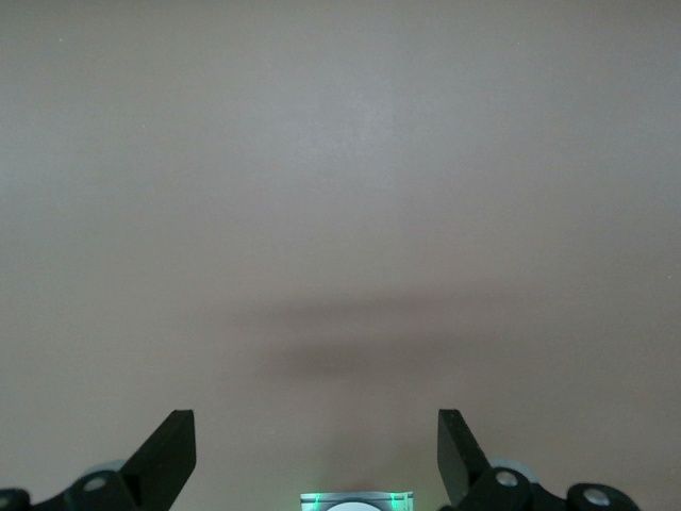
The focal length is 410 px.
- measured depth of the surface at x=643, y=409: 26 inches
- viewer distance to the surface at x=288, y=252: 25 inches
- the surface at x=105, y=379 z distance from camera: 27 inches
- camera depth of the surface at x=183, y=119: 24 inches
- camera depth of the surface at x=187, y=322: 26 inches
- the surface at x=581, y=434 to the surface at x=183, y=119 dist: 32 inches
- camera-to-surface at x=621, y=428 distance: 27 inches
